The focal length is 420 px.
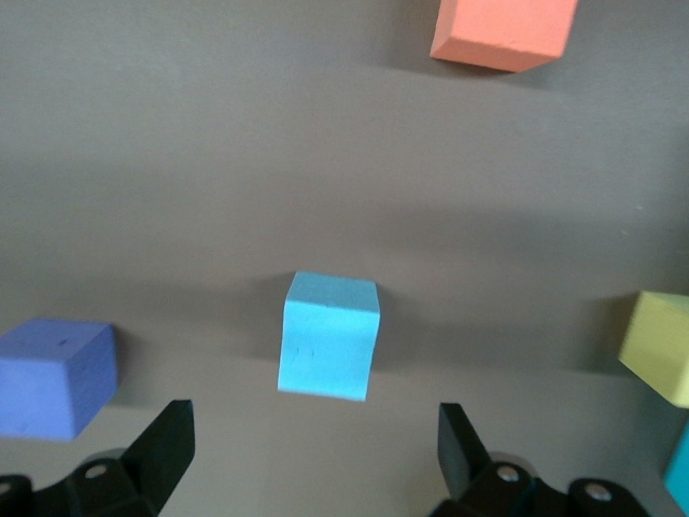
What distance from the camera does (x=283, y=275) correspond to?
1.010 ft

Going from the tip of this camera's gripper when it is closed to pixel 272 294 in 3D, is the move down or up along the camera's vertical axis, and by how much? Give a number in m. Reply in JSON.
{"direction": "up", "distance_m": 0.034}

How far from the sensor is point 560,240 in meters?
0.301

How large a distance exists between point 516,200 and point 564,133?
54 mm

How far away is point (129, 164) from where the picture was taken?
11.20 inches

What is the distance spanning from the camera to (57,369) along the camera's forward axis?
26.6cm

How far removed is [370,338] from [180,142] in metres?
0.182

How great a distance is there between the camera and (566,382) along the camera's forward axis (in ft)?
1.100

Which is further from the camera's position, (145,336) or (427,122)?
(145,336)

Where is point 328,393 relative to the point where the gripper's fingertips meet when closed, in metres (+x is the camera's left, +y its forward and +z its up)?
(0.001, 0.107, -0.027)

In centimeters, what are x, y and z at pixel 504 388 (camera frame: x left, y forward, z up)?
(-12.7, 33.6, -10.4)

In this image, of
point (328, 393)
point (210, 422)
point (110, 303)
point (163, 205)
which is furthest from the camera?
point (210, 422)

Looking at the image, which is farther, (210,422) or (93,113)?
(210,422)

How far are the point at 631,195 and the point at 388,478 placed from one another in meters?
0.298

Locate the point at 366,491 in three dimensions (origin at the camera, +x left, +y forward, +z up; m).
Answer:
(-0.017, 0.367, -0.205)

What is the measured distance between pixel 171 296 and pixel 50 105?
151 mm

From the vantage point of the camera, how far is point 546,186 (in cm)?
29.0

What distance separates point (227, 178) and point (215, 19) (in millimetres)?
98

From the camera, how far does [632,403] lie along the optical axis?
0.341 meters

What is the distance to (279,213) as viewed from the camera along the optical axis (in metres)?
0.295

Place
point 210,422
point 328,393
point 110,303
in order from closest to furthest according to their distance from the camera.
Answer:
1. point 328,393
2. point 110,303
3. point 210,422

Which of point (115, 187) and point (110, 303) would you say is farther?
point (110, 303)

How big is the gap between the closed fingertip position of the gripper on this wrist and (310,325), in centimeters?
9.6

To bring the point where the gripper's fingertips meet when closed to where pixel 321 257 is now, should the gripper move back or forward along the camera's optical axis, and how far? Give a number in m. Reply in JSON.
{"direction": "forward", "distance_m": 0.141}

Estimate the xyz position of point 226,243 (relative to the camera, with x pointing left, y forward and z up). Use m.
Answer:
(0.087, 0.301, 0.012)

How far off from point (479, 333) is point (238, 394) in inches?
7.82

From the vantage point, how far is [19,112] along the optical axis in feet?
0.901
